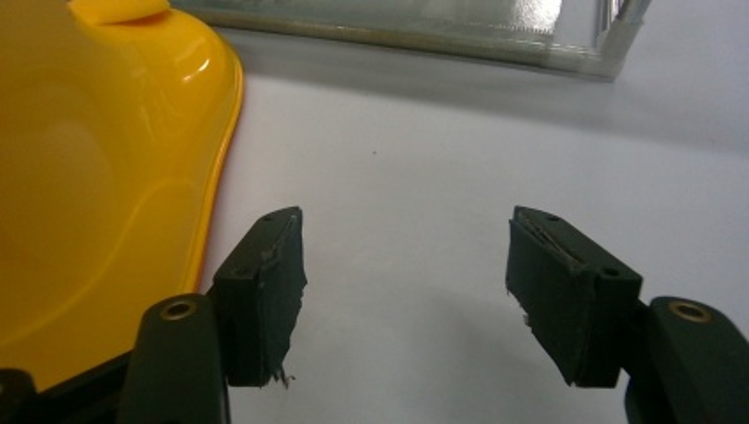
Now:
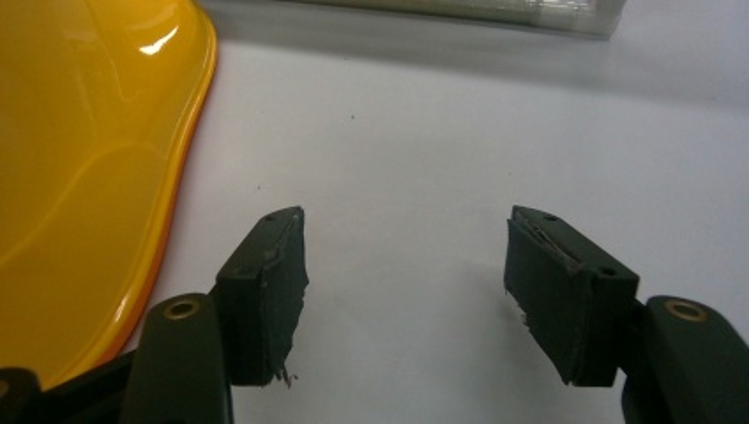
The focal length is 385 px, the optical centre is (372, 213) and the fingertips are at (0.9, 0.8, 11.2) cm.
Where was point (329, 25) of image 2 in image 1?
[348, 62]
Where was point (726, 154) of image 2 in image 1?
[726, 190]
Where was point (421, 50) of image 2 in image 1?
[437, 87]
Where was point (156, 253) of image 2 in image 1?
[196, 282]
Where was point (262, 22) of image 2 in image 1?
[284, 57]
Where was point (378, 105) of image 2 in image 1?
[397, 140]
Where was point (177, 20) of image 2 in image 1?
[208, 53]
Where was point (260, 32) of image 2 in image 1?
[283, 67]
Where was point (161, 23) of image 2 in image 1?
[191, 56]
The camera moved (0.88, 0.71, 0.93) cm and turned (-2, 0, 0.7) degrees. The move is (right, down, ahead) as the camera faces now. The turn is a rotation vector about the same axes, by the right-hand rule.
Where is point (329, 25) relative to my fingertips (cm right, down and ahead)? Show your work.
Match in image 1: (348, 62)
Lens distortion: small
Corrected for the turn = (348, 62) rotated by (2, 0, -0.7) degrees = (346, 47)
Shift in y = 47 - 25 = 22 px
Pixels from centre = 47 - 213 = -166 px
Depth = (focal length · move down - pixels from centre · move ahead) / shift = (385 · 0.71 - (-166) · 0.93) / 22 = (273.35 - (-154.38)) / 22 = 427.73 / 22 = 19.4 cm
Right of the camera = (x - centre x) · depth / focal length = (329 - 372) · 19.4 / 385 = -2.2 cm
Down from the camera = (y - centre y) · depth / focal length = (25 - 213) · 19.4 / 385 = -9.5 cm
From the fingertips = (right, down, depth) - fingertips = (-2.2, -9.5, 19.4) - (0.9, 0.8, 11.2) = (-3.1, -10.3, 8.2) cm
If I closed now, would that point be between the fingertips? no
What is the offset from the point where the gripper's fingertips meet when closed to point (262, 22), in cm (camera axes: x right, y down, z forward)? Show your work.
Match in image 1: (284, 57)
Lens distortion: small
Corrected for the turn = (284, 57) rotated by (2, 0, -0.7) degrees = (281, 42)
Shift in y = 42 - 22 = 20 px
Pixels from centre = 42 - 213 = -171 px
Depth = (focal length · move down - pixels from centre · move ahead) / shift = (385 · 0.71 - (-171) · 0.93) / 20 = (273.35 - (-159.03)) / 20 = 432.38 / 20 = 21.6 cm
Right of the camera ≈ -6.3 cm
Down from the camera ≈ -10.8 cm
From the fingertips = (right, down, depth) - fingertips = (-6.3, -10.8, 21.6) - (0.9, 0.8, 11.2) = (-7.2, -11.6, 10.4) cm
If I closed now, would that point be between the fingertips? no
